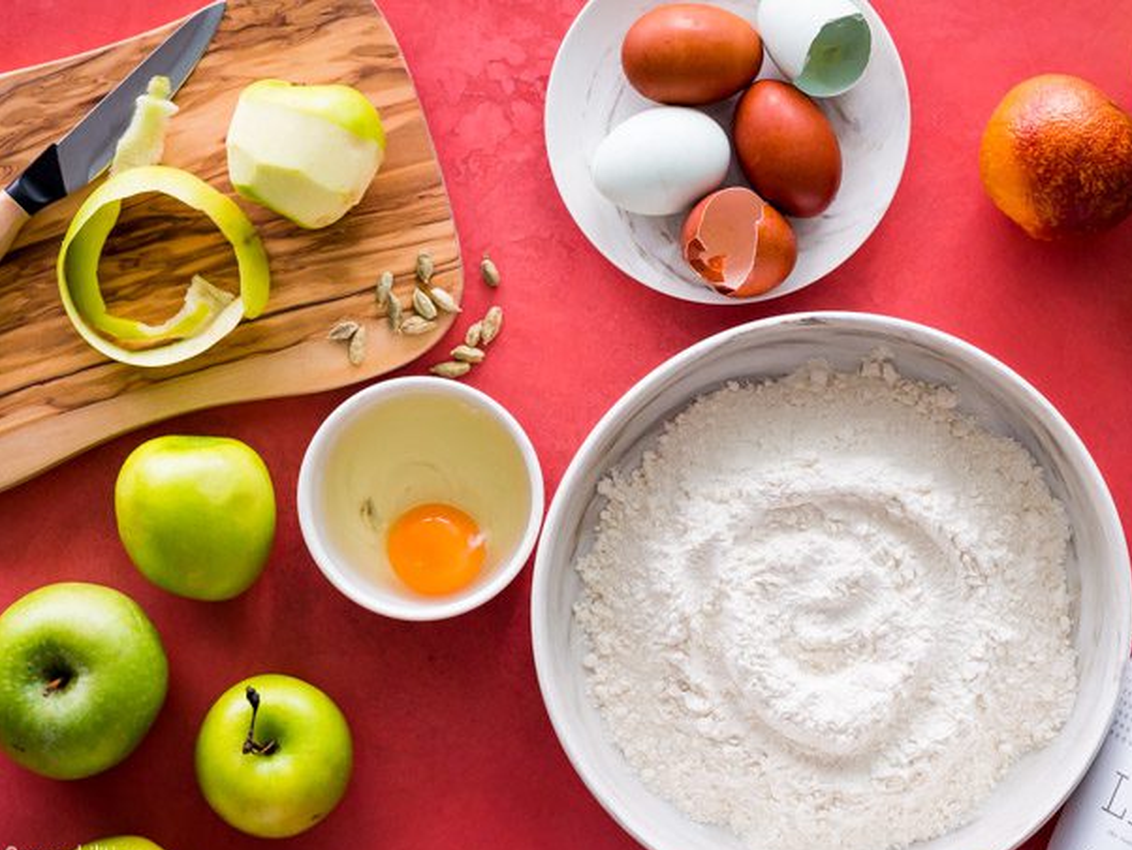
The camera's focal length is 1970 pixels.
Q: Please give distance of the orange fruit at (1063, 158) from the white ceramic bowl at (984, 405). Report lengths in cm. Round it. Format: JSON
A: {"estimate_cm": 10}
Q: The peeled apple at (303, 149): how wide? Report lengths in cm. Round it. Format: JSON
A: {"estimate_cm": 6}
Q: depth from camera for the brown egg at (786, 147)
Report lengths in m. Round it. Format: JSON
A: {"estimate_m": 0.78}
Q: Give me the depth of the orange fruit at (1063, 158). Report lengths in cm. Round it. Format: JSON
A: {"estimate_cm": 78}
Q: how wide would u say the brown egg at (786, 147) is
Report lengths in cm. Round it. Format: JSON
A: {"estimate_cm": 4}
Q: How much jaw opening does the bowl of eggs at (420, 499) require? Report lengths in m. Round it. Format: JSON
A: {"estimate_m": 0.10}
